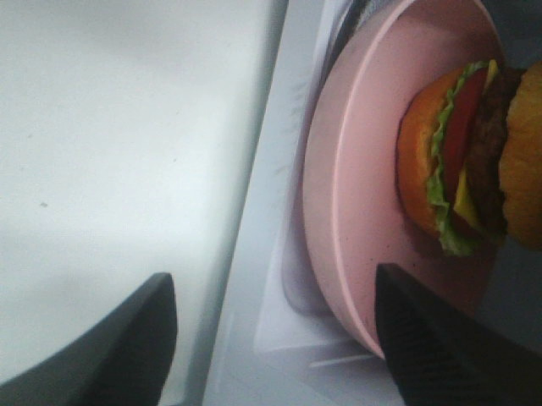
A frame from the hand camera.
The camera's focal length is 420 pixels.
Q: lateral offset of the burger at (x=461, y=161) from the end effector's fingertips. -> Something like 0.109 m right.
Q: lateral offset of the plate at (x=356, y=211) from the end effector's fingertips. -> Something like 0.053 m right.
Project the fingertip-to-plate at (x=356, y=211) vector onto the approach axis: how long is it? -> Still 0.128 m.
Quick one: depth of the burger at (x=461, y=161)? -> Close to 0.239 m.
